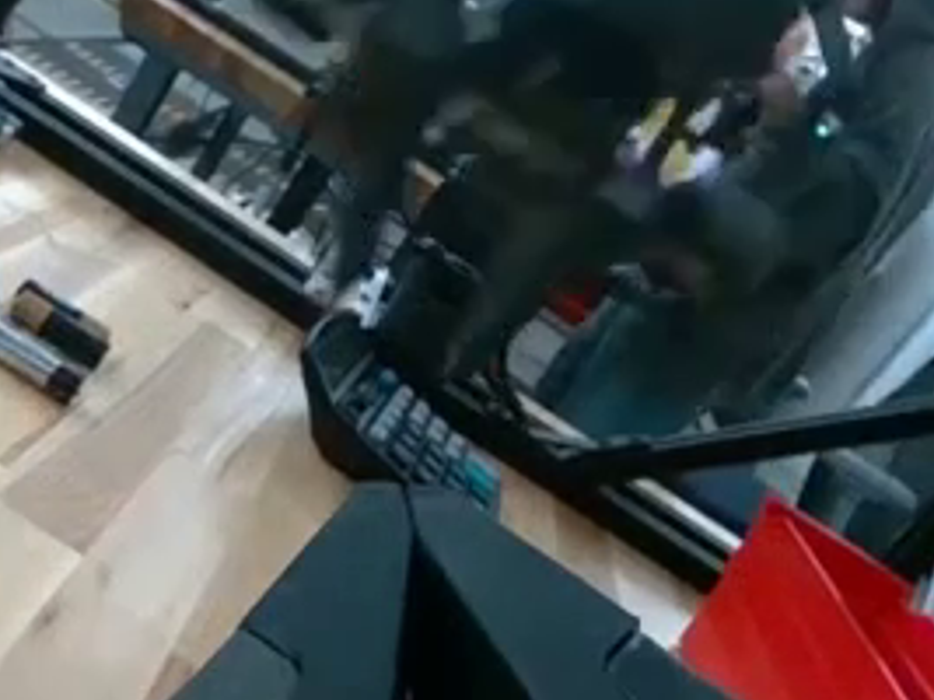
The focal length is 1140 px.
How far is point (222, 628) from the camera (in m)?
0.424
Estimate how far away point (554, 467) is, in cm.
76.2
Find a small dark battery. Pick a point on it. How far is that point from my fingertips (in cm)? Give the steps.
Where the fingertips would meet: pixel (416, 543), depth ~ 11.0 cm
Small dark battery: pixel (43, 313), depth ~ 53.5 cm
Forward = object depth - fingertip depth = 53.5 - 11.0 = 42.5 cm
Right of the fingertips ~ -13.6 cm
Down from the fingertips ~ -3.4 cm
Straight-line distance = sqrt(forward**2 + right**2 + down**2) = sqrt(42.5**2 + (-13.6)**2 + (-3.4)**2) = 44.8 cm
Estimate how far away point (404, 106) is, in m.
0.348
